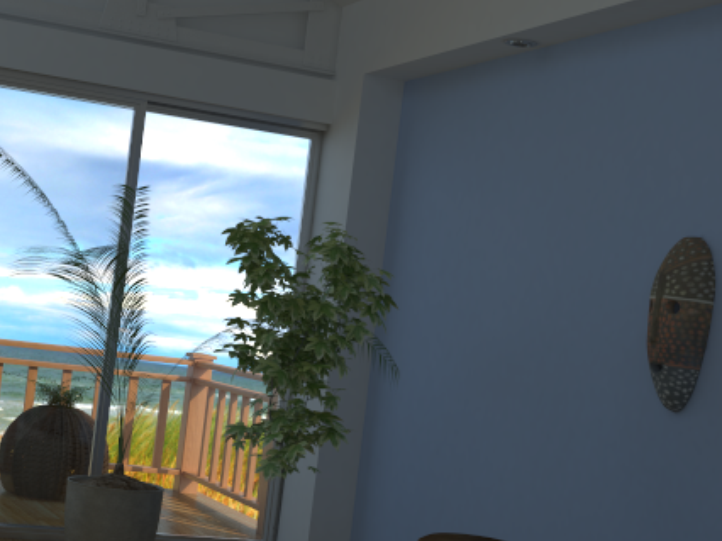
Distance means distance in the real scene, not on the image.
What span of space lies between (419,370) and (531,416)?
93cm

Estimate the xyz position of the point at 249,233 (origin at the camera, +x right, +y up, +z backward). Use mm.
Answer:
(-334, 112, -4506)

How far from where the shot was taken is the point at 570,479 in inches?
202

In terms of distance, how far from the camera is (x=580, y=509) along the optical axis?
5.05 m

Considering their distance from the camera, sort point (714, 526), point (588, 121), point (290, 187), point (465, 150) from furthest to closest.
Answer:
point (290, 187) → point (465, 150) → point (588, 121) → point (714, 526)

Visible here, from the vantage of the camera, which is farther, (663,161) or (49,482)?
(49,482)

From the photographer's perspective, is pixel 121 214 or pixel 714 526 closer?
pixel 714 526

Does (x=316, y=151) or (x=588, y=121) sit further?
(x=316, y=151)

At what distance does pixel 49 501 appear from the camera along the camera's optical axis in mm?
6494

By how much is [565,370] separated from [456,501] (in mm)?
866

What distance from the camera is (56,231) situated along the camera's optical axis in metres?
6.49

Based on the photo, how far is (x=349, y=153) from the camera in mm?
6707

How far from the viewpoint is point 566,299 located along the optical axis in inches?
208

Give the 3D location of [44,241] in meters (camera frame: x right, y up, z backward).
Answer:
(-1.37, 0.13, -6.47)

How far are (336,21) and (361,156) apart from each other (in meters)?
0.74

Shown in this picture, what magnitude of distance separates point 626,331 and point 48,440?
9.06 feet

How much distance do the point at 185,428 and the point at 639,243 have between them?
2648mm

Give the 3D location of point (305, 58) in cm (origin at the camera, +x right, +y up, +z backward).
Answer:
(-26, 97, -693)

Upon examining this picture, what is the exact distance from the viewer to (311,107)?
6.90 meters

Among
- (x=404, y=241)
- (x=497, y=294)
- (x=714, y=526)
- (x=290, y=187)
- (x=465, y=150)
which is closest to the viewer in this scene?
(x=714, y=526)

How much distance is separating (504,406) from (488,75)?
1.35m

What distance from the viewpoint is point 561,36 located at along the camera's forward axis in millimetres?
5437

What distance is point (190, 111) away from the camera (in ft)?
22.2
